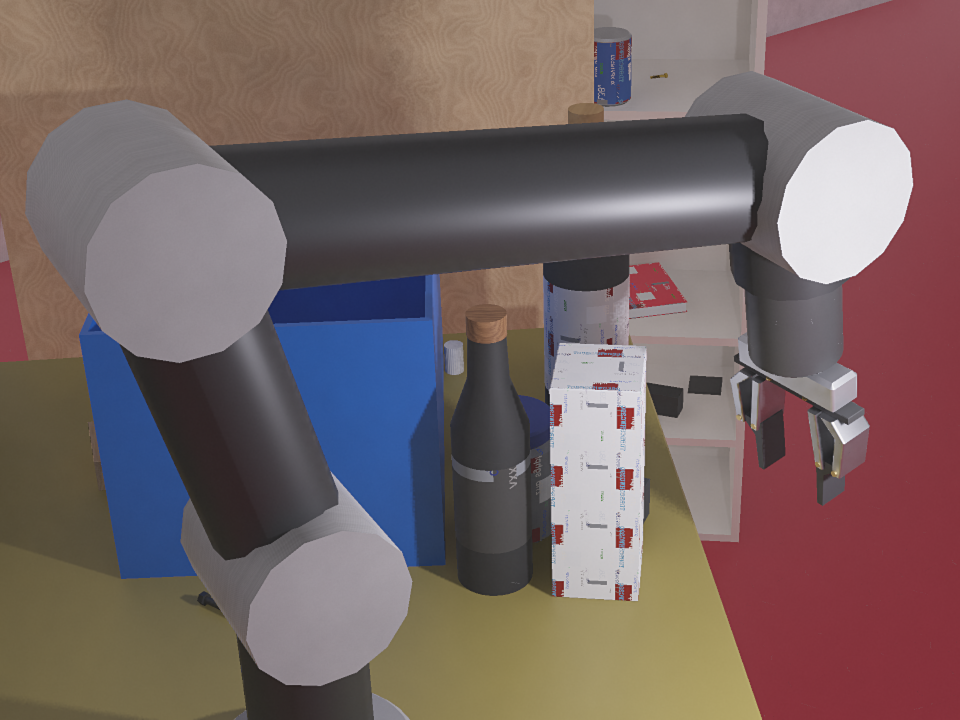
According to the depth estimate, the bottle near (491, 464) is 1.17 m from the camera.
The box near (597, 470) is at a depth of 1.16 m.
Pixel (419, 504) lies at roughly 1.23 m from the camera.
